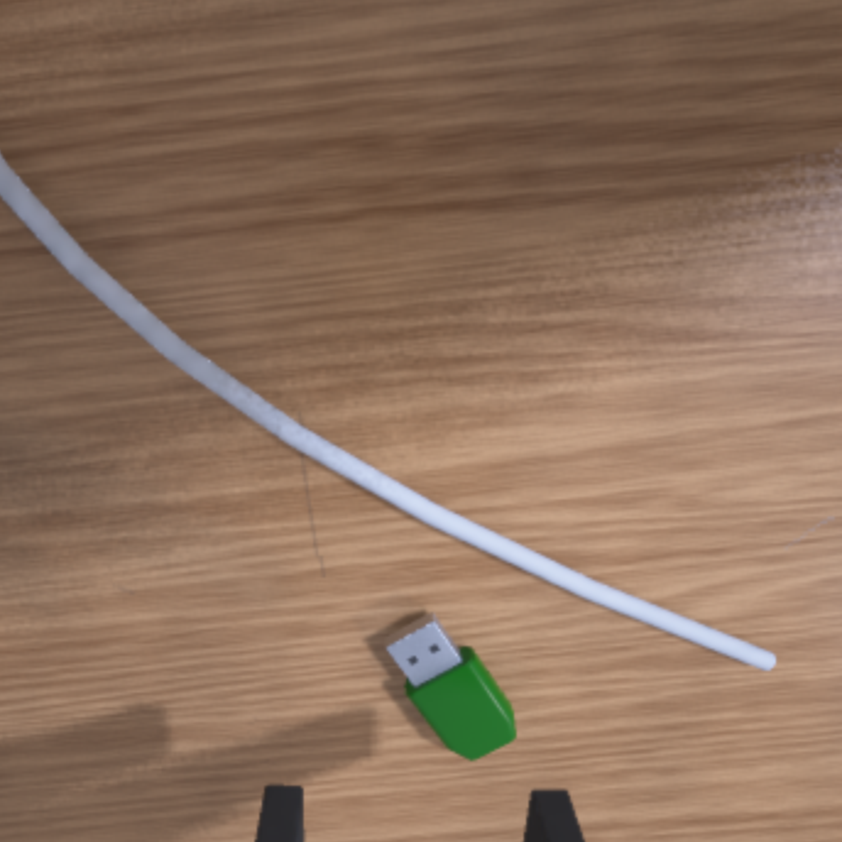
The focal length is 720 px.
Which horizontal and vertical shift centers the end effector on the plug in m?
For a straight-on approach to the plug, shift the end effector 0.009 m right and 0.004 m up.

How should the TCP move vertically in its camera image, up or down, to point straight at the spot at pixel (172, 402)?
To line up on the spot at pixel (172, 402), the camera view shows the gripper should go up.

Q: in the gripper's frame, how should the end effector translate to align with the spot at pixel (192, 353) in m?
The alignment correction needed for the spot at pixel (192, 353) in the gripper's frame is 0.040 m left and 0.075 m up.

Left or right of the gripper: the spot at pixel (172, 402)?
Relative to the end effector, the spot at pixel (172, 402) falls on the left.

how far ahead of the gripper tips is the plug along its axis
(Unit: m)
Looking down the gripper's axis, the fingertips are behind the plug by 0.031 m.

